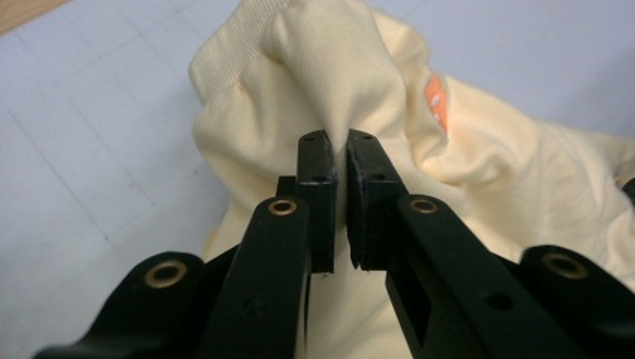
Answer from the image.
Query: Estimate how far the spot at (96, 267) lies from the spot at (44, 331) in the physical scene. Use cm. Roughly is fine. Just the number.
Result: 4
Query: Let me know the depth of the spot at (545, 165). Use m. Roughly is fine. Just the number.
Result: 0.20
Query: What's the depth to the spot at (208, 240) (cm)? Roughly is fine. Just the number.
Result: 18
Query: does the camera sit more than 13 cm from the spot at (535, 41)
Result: Yes.
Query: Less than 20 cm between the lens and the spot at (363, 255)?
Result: Yes.
